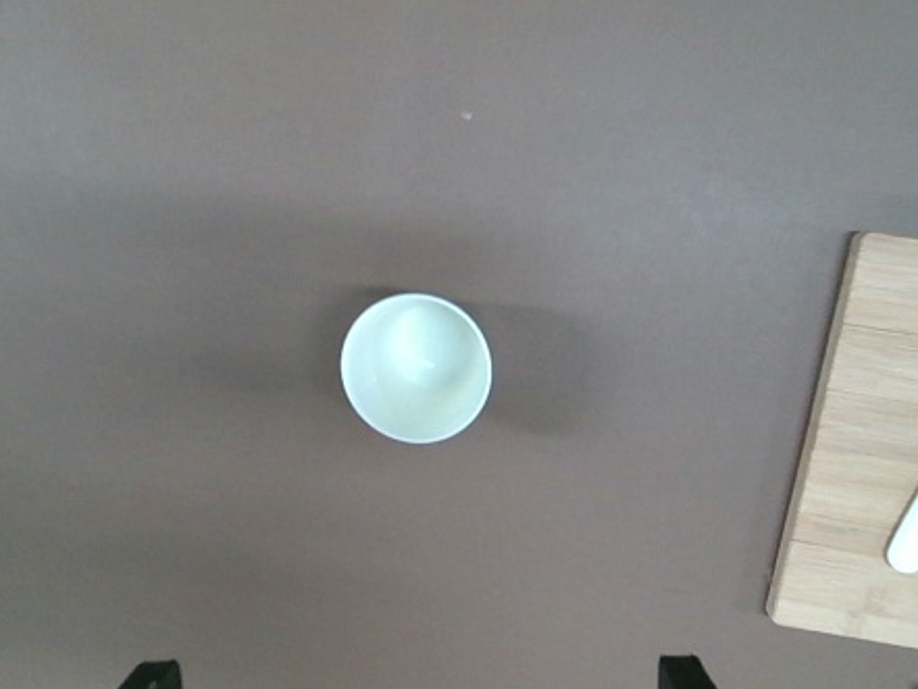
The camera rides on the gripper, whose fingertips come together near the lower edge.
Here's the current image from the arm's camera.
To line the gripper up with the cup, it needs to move 2.0 centimetres to the left.
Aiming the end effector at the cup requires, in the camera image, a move up.
